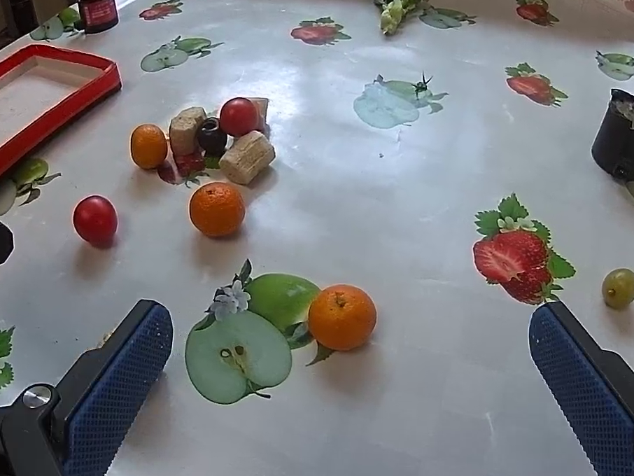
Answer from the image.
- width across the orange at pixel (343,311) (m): 0.035
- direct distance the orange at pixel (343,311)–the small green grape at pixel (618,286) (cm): 17.8
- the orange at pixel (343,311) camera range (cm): 20.9
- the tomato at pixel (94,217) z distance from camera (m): 0.248
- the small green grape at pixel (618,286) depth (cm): 23.1
